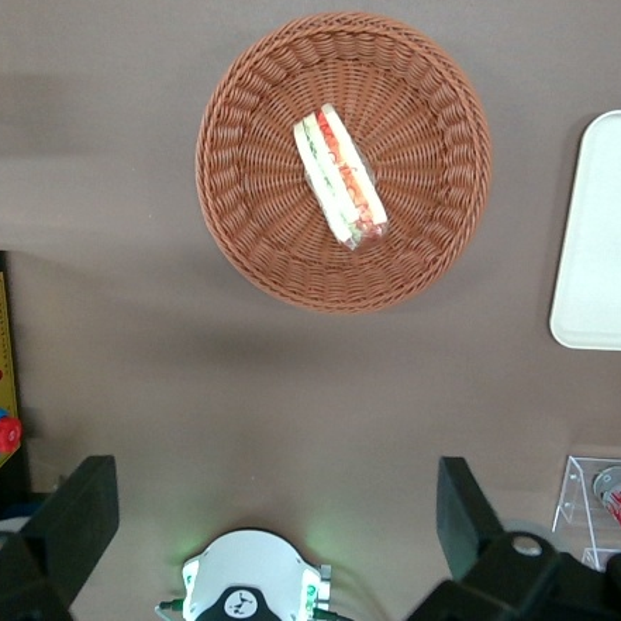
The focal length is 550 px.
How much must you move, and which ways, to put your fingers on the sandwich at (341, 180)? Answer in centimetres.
right: 3.2, up: 9.5, forward: 36.2

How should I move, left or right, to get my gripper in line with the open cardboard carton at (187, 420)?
Not in frame

